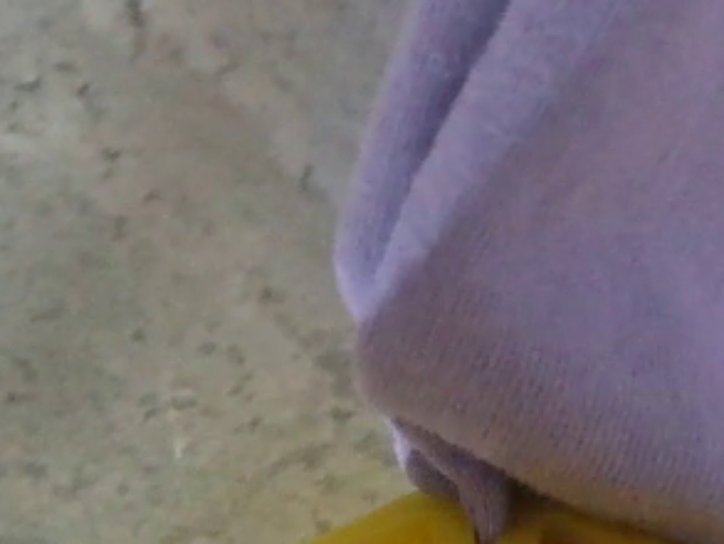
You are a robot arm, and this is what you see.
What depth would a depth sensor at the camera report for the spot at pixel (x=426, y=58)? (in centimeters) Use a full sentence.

The spot at pixel (x=426, y=58) has a depth from the camera of 7.1 cm.

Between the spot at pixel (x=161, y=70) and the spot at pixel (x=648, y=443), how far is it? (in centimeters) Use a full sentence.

The vector from the spot at pixel (x=648, y=443) to the spot at pixel (x=161, y=70) has a length of 4.8 cm.

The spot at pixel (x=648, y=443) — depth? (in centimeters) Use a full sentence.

The depth at the spot at pixel (x=648, y=443) is 7.8 cm.

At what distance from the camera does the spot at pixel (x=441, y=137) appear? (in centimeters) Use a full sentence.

Seen from the camera, the spot at pixel (x=441, y=137) lies at a depth of 7.2 cm.

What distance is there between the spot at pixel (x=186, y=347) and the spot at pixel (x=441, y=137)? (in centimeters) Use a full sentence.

The spot at pixel (x=186, y=347) and the spot at pixel (x=441, y=137) sit about 2.9 cm from each other.

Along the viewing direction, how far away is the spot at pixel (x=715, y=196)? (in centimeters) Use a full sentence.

The z-distance from the camera to the spot at pixel (x=715, y=196) is 7.9 cm.

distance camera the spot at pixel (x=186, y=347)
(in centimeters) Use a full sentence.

The depth at the spot at pixel (x=186, y=347) is 8.4 cm.

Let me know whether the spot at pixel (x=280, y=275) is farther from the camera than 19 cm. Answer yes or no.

No

